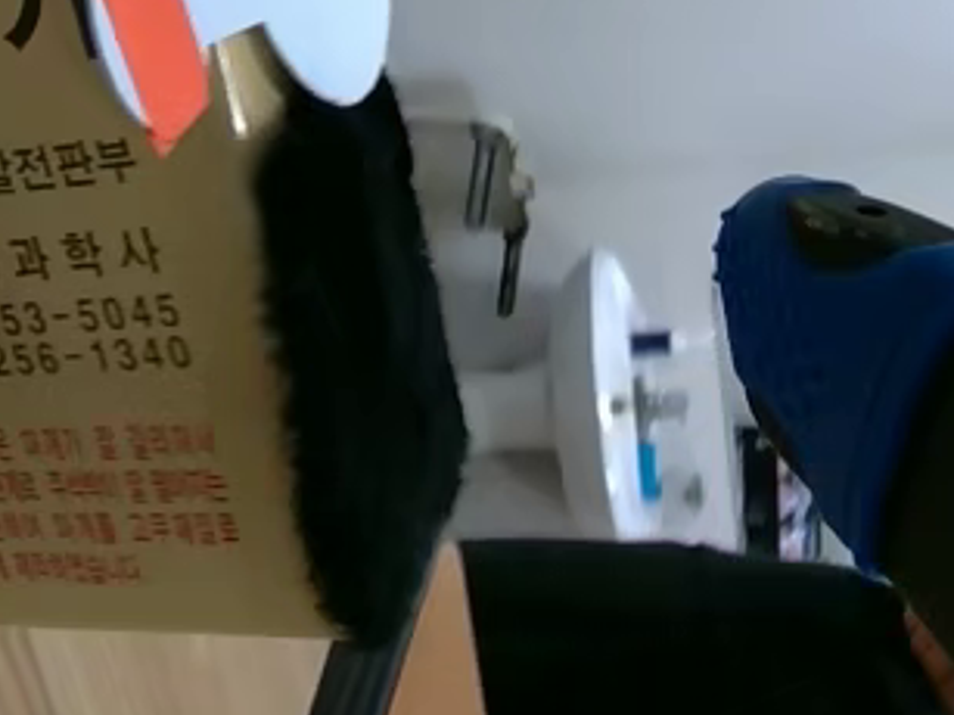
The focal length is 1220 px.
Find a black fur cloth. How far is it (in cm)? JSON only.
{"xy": [352, 284], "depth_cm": 20.9}
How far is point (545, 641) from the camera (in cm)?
89.3
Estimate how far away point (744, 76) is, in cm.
225.5
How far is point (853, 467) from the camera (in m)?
0.095
